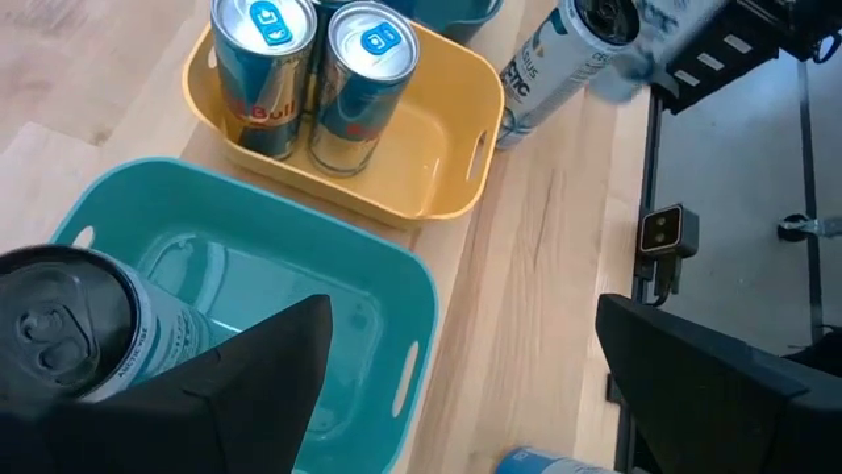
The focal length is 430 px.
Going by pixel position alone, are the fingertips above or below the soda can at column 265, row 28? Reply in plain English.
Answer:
The fingertips appear below the soda can at column 265, row 28 in the 2D image.
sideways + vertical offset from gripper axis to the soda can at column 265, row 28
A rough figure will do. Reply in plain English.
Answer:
Adjust 4 inches left and 3 inches up.
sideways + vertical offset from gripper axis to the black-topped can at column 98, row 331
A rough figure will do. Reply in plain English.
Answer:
Adjust 5 inches left and 1 inch down.
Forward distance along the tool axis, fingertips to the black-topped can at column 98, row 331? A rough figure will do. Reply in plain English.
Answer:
About 1 inch.
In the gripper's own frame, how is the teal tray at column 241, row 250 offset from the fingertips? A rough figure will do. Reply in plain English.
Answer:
It's 6 inches left, 2 inches down and 7 inches forward.
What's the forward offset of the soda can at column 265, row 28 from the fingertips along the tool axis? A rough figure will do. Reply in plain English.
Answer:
Still 6 inches.
